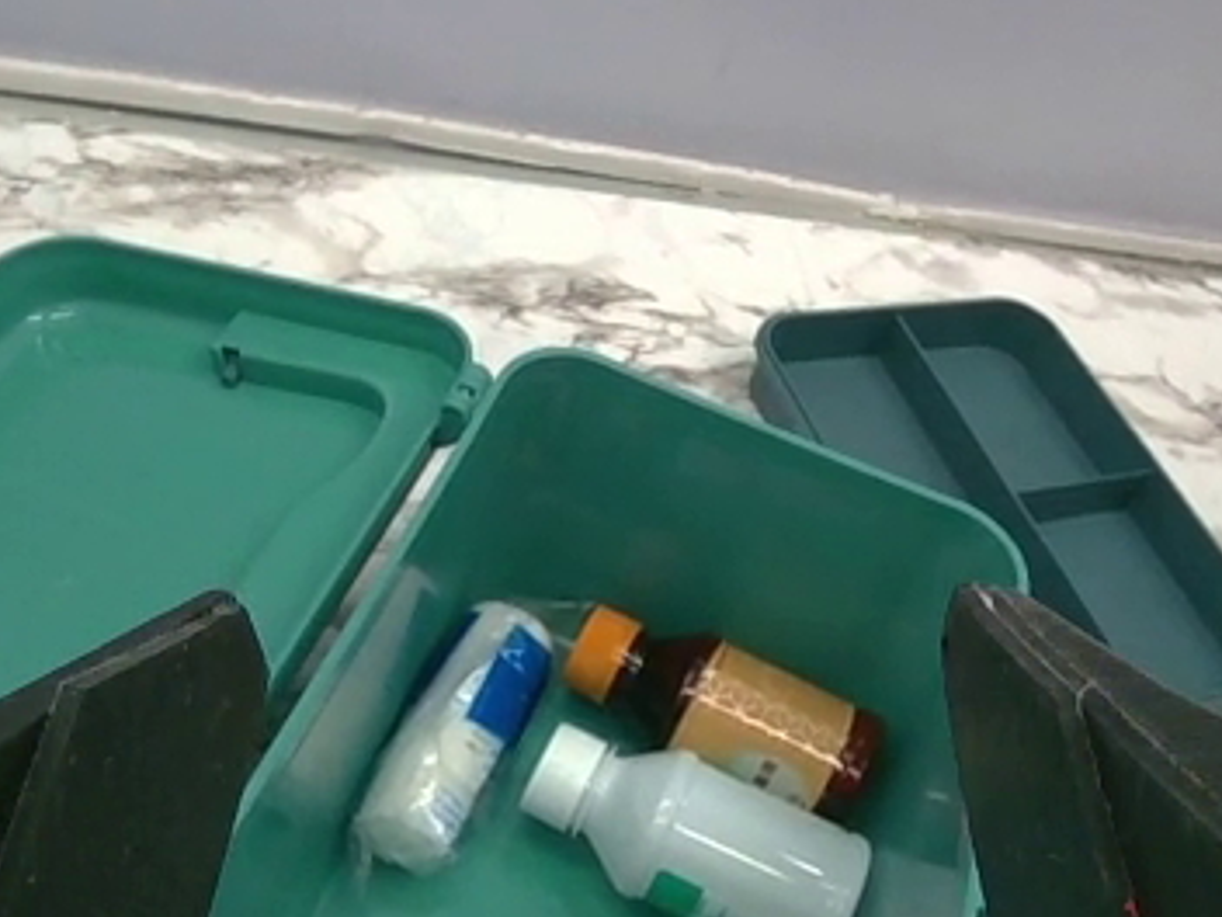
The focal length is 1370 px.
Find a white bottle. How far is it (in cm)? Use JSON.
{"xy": [689, 838], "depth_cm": 38.3}
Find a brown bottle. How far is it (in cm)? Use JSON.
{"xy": [696, 692], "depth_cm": 41.8}
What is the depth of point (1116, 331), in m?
0.683
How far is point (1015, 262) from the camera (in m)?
0.704
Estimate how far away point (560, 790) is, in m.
0.392
